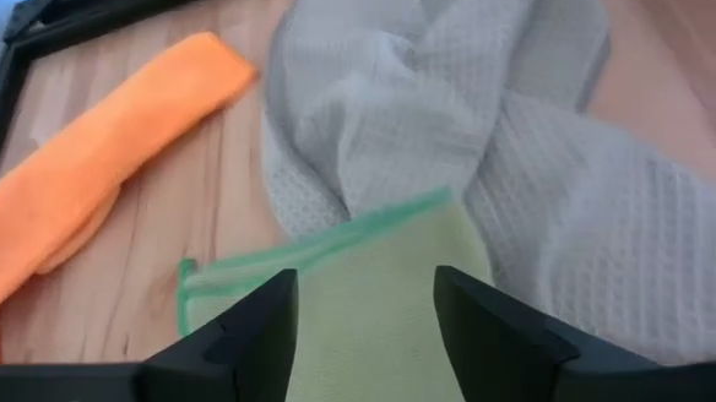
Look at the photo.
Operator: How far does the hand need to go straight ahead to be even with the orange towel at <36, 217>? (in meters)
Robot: 0.172 meters
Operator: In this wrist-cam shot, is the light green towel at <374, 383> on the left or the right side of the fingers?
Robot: Right
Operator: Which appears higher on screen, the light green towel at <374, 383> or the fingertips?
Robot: The fingertips
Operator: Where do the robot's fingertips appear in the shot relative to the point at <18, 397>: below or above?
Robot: Above
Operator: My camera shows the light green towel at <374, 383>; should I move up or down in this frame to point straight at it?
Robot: Down
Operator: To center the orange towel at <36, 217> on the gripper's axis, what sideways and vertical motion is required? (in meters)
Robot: Left: 0.223 meters and down: 0.043 meters
